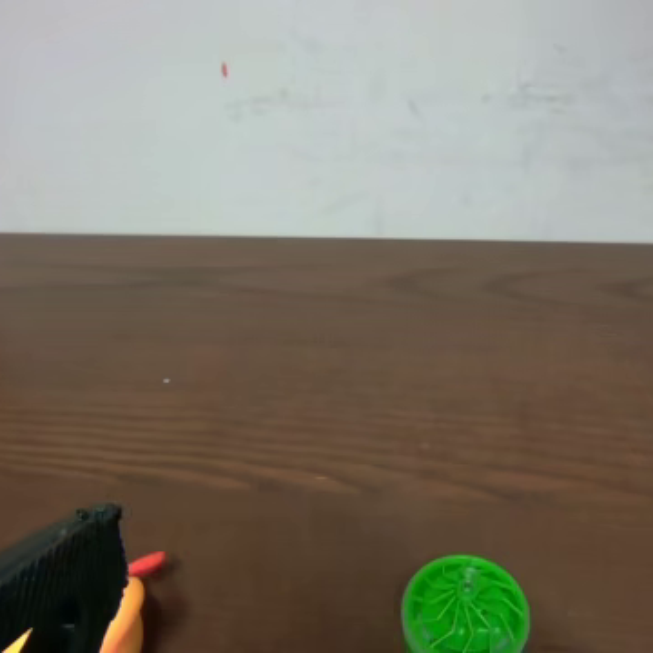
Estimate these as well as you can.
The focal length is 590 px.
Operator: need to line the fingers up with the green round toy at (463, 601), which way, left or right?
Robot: In this image, the green round toy at (463, 601) sits on the gripper's right.
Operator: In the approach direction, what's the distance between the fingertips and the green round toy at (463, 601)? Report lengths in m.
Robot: Projected onto the approach axis, the distance from the fingertips to the green round toy at (463, 601) comes to 0.092 meters.
